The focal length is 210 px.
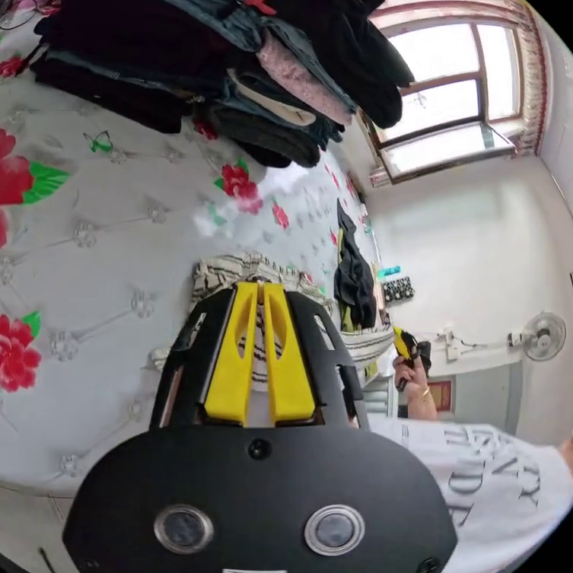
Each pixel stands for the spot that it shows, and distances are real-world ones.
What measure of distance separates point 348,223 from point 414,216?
4.026 ft

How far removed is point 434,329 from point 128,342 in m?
2.12

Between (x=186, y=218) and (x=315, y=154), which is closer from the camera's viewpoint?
(x=186, y=218)

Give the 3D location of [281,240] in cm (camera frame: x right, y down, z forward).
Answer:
(-1.1, -11.9, 54.1)

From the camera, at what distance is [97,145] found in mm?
177

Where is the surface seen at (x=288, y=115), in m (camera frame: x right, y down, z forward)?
(0.013, -0.384, 0.393)

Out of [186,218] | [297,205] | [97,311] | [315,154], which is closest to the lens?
[97,311]

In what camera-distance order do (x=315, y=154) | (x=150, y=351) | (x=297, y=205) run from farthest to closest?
(x=297, y=205)
(x=315, y=154)
(x=150, y=351)

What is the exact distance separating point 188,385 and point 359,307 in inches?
34.74

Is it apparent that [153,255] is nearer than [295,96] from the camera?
Yes

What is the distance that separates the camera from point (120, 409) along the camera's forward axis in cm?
16.7

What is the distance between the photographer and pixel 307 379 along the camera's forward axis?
2.89 inches

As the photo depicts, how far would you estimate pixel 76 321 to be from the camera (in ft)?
0.50

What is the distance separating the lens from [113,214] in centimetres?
20.2

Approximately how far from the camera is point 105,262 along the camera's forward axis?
0.622 feet

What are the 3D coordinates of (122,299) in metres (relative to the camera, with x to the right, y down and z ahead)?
(-0.190, 0.016, 0.202)

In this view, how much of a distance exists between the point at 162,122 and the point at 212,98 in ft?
0.33

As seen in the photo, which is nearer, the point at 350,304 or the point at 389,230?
the point at 350,304

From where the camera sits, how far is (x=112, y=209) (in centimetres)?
20.1

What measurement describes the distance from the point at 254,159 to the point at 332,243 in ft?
1.63

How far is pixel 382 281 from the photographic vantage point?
1.92 metres

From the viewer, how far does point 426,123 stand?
1428 mm

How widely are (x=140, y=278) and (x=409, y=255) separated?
218.1 cm
